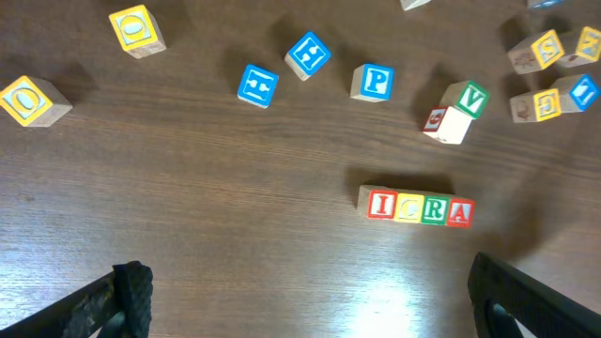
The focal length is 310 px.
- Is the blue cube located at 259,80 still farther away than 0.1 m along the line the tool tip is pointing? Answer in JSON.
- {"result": true}
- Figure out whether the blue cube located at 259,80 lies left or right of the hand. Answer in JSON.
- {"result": "left"}
